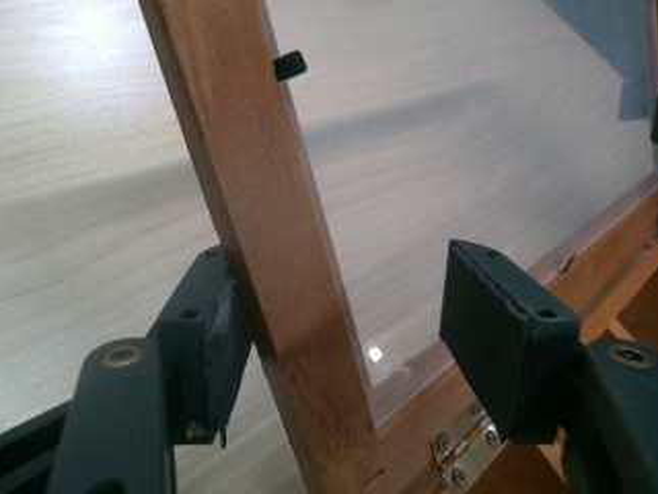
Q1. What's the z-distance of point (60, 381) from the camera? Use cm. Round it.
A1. approximately 13 cm

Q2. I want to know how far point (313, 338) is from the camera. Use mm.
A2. approximately 79 mm

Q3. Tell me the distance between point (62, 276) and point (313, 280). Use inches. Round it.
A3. approximately 4 in

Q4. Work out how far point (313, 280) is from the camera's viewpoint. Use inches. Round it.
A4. approximately 3 in

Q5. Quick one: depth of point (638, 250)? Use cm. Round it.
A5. approximately 20 cm

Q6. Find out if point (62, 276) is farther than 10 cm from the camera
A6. yes

